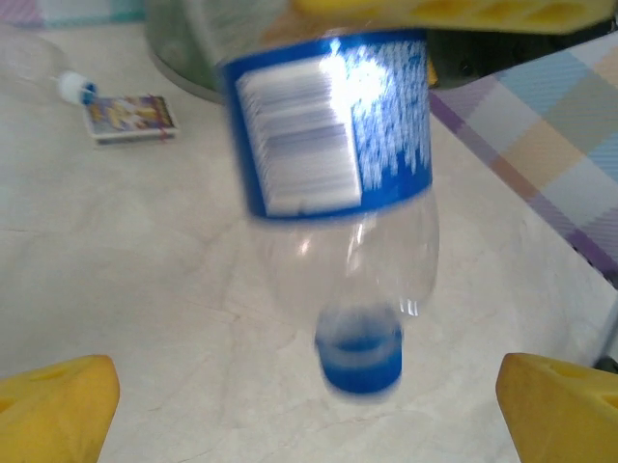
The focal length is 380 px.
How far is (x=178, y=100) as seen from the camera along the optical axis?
46.5 cm

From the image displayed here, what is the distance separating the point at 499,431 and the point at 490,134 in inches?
19.50

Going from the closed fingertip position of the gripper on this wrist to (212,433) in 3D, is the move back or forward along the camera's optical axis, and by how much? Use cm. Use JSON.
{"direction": "forward", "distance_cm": 19.5}

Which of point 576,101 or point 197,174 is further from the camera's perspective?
point 576,101

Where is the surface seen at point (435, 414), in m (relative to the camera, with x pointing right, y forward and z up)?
(0.123, 0.353, -0.171)

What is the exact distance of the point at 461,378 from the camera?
38.3 centimetres

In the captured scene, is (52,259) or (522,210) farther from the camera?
(522,210)

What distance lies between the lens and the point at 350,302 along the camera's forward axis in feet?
0.360

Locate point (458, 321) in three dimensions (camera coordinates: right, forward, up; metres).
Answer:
(0.172, 0.421, -0.099)

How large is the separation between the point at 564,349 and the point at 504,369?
1.503 ft

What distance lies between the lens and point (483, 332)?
424 mm

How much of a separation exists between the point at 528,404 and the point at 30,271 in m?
0.354

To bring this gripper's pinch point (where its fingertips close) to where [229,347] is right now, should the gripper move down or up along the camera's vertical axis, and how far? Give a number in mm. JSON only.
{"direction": "down", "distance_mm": 64}

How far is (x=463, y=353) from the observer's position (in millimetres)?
400

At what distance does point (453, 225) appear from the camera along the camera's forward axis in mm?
505

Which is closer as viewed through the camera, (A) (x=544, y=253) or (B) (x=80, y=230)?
(B) (x=80, y=230)

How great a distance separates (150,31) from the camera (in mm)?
465

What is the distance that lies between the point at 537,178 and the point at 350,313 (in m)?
0.664

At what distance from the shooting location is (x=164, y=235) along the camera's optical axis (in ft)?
1.189

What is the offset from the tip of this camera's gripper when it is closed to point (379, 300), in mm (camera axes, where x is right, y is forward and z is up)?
(21, 17, 16)

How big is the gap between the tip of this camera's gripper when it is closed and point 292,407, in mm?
250

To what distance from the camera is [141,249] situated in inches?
13.69

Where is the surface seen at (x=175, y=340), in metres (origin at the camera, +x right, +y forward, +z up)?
(-0.107, 0.315, -0.090)

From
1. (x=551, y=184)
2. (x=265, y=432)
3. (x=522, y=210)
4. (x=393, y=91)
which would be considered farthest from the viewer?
(x=551, y=184)

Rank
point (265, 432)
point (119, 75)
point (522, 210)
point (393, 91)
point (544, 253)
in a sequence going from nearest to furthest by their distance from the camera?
point (393, 91), point (265, 432), point (119, 75), point (544, 253), point (522, 210)

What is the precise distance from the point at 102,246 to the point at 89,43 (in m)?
0.295

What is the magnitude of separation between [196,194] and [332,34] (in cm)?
34.1
